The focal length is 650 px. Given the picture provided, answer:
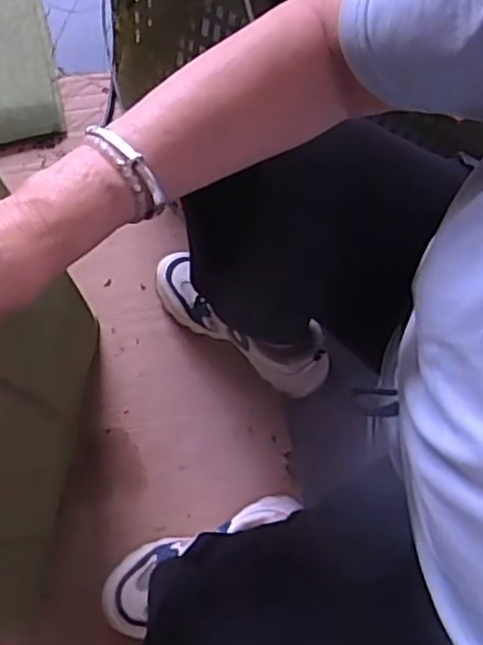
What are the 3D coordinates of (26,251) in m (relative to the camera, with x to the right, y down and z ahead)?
(-0.108, -0.035, 0.317)

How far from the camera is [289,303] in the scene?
2.724 ft

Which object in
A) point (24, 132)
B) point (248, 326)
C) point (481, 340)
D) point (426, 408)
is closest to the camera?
point (481, 340)

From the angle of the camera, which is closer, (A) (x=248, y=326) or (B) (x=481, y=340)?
(B) (x=481, y=340)

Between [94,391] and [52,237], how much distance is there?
0.572 m

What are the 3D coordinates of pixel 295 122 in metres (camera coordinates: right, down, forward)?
(0.032, -0.120, 0.383)

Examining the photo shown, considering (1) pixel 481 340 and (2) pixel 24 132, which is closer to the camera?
(1) pixel 481 340

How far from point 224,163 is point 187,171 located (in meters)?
0.025

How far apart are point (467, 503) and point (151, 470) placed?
57.1cm

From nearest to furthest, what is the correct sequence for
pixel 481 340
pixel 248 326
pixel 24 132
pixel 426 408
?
pixel 481 340
pixel 426 408
pixel 248 326
pixel 24 132

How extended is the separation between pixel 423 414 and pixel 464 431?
4.3 cm

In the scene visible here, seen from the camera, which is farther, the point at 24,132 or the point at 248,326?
the point at 24,132

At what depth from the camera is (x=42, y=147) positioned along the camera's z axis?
92.4cm

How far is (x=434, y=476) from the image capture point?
365mm

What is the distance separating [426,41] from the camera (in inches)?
12.52

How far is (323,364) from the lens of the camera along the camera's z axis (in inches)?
32.67

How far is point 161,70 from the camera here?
0.855 m

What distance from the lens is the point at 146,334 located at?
0.897 metres

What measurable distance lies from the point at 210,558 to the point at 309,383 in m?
0.417

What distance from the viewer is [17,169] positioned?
3.003 ft

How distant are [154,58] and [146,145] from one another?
0.557 metres

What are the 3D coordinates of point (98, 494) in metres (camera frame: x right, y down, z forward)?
(-0.182, 0.211, 0.845)

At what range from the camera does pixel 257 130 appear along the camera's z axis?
0.370 metres
